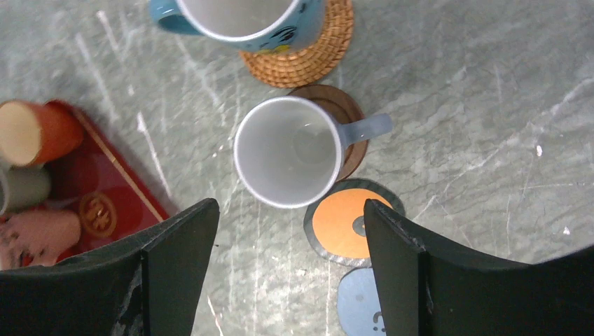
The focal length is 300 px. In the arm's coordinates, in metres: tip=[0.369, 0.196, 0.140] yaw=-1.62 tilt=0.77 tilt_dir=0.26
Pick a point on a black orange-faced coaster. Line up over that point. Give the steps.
Black orange-faced coaster: at (333, 220)
Where the gripper would land: (316, 184)
Error right in the picture ≈ -0.005 m, after correcting for the viewing angle (in raw pixels, the point is right of the landing spot)
Error up in the picture ≈ -0.050 m
Picture right, in the arm's axes = (cos(yaw), sin(yaw)) = (cos(-1.62), sin(-1.62)) = (-0.049, -0.999)
Picture up, in the arm's axes = (-sin(yaw), cos(yaw)) = (0.999, -0.049)
Move = error right × picture right + error up × picture up = -0.005 × (-0.049, -0.999) + (-0.050) × (0.999, -0.049) = (-0.050, 0.007) m
Goal = tip + move = (0.369, 0.196) + (-0.050, 0.007) = (0.319, 0.203) m
Distance to move = √((-0.050)² + 0.007²) = 0.050 m
Lined up before moving (within 0.02 m)? 0.050 ≥ 0.02, so no
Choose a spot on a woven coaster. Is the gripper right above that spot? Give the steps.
Woven coaster: at (291, 70)
Where the gripper would land: (316, 184)
Error right in the picture ≈ -0.041 m
Error up in the picture ≈ 0.085 m
Picture right, in the arm's axes = (cos(yaw), sin(yaw)) = (cos(-1.62), sin(-1.62)) = (-0.049, -0.999)
Picture up, in the arm's axes = (-sin(yaw), cos(yaw)) = (0.999, -0.049)
Move = error right × picture right + error up × picture up = -0.041 × (-0.049, -0.999) + 0.085 × (0.999, -0.049) = (0.087, 0.037) m
Goal = tip + move = (0.369, 0.196) + (0.087, 0.037) = (0.456, 0.233) m
Distance to move = √(0.087² + 0.037²) = 0.095 m
Lined up (within 0.02 m)? 0.095 ≥ 0.02, so no
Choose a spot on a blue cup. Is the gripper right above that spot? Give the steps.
Blue cup: at (293, 21)
Where the gripper would land: (316, 184)
Error right in the picture ≈ -0.008 m
Error up in the picture ≈ 0.095 m
Picture right, in the arm's axes = (cos(yaw), sin(yaw)) = (cos(-1.62), sin(-1.62)) = (-0.049, -0.999)
Picture up, in the arm's axes = (-sin(yaw), cos(yaw)) = (0.999, -0.049)
Move = error right × picture right + error up × picture up = -0.008 × (-0.049, -0.999) + 0.095 × (0.999, -0.049) = (0.095, 0.003) m
Goal = tip + move = (0.369, 0.196) + (0.095, 0.003) = (0.464, 0.199) m
Distance to move = √(0.095² + 0.003²) = 0.095 m
Lined up (within 0.02 m)? 0.095 ≥ 0.02, so no
